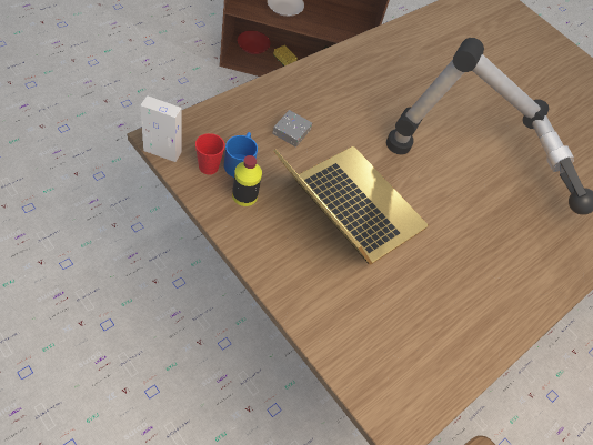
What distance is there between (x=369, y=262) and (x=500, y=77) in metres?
0.555

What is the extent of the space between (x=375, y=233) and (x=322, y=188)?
185mm

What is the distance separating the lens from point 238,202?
1.507m

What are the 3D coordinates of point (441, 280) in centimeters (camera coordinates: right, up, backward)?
(36.1, -14.4, -148.7)

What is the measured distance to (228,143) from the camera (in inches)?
60.09

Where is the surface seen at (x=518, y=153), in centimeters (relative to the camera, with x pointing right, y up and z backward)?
(66.0, 20.5, -177.4)

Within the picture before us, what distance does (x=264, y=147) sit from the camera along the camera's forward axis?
1629 mm

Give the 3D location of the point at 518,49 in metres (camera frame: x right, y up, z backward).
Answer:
(0.763, 0.596, -2.050)

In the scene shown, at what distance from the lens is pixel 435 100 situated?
1514 millimetres

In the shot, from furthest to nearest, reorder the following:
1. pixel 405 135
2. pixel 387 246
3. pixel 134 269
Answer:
1. pixel 134 269
2. pixel 405 135
3. pixel 387 246

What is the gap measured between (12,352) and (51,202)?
59.7cm

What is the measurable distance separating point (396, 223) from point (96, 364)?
1.128 meters

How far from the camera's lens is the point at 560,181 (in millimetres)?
1740

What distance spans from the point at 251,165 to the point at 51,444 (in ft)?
3.681

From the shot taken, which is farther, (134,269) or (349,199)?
(134,269)

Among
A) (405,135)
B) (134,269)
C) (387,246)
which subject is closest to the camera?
(387,246)

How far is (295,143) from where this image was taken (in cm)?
163.5

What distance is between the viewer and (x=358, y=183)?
1.597 m

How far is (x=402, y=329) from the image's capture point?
139.6cm

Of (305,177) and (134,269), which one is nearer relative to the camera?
(305,177)

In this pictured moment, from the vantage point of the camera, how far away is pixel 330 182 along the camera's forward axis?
158.4 cm

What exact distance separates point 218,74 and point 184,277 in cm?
107.6
